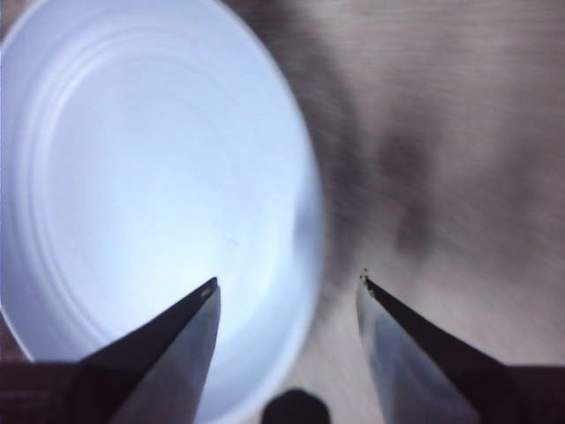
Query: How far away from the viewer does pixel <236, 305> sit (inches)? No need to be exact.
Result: 7 in
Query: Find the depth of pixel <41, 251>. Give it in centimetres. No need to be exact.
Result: 22 cm
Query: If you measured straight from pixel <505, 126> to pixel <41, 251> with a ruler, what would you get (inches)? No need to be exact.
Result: 9 in
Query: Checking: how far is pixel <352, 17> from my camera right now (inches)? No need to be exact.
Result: 6 in
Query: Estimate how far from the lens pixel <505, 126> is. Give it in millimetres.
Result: 134 mm
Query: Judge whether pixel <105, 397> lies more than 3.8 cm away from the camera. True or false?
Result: true
